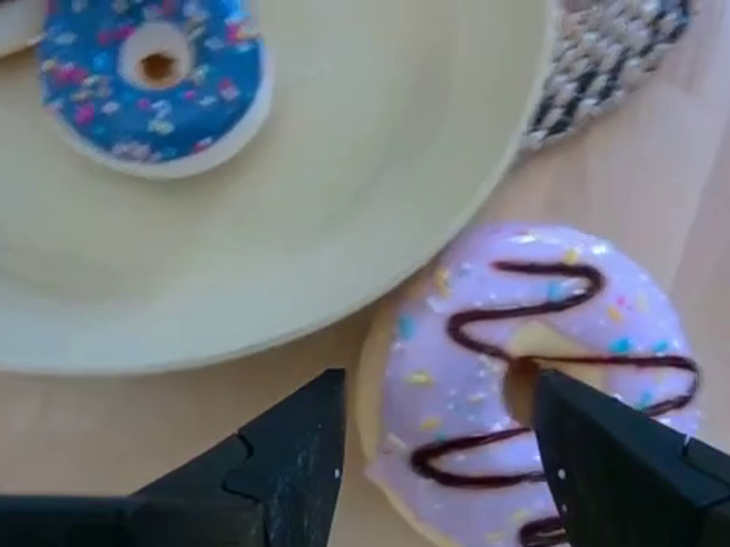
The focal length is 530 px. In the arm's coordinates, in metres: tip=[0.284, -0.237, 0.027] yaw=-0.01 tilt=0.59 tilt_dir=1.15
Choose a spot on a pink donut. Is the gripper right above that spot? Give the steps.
Pink donut: pixel (485, 437)
Going straight down, the gripper lands at: (414, 390)
Error right in the picture: about 0.016 m
Error up in the picture: about -0.010 m
Picture right, in the arm's axes = (cos(yaw), sin(yaw)) = (cos(-0.01), sin(-0.01)) = (1.000, -0.010)
Picture up, in the arm's axes = (-sin(yaw), cos(yaw)) = (0.010, 1.000)
Move = error right * picture right + error up * picture up = 0.016 * (1.000, -0.010) + (-0.010) * (0.010, 1.000) = (0.016, -0.010) m
Goal = tip + move = (0.284, -0.237) + (0.016, -0.010) = (0.300, -0.247) m
Length of the move = sqrt(0.016^2 + (-0.010)^2) = 0.019 m
Lined up (within 0.02 m)? 0.019 < 0.02, so yes
